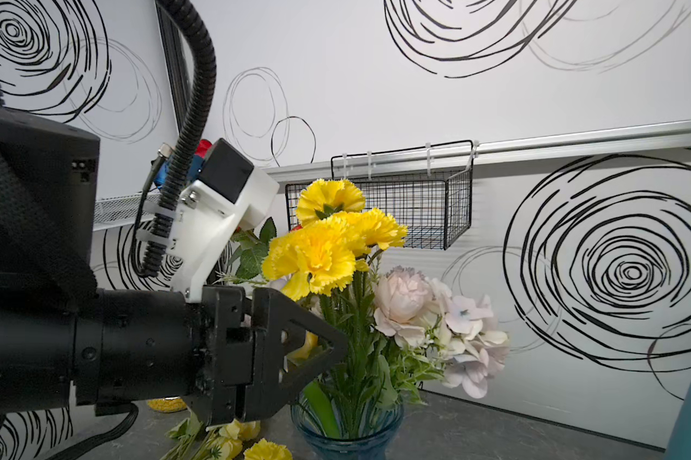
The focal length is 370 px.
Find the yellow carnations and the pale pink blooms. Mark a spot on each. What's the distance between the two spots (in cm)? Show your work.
Yellow carnations: at (326, 248), depth ~ 24.0 cm
Pale pink blooms: at (405, 298), depth ~ 28.4 cm
Gap in the image plane ~ 6.9 cm
Depth gap = 28.4 - 24.0 = 4.4 cm
Distance = sqrt(gap in the image plane**2 + depth gap**2) = sqrt(6.9**2 + 4.4**2) = 8.2 cm
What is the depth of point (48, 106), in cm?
68.5
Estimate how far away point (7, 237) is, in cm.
13.8
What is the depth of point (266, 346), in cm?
19.5
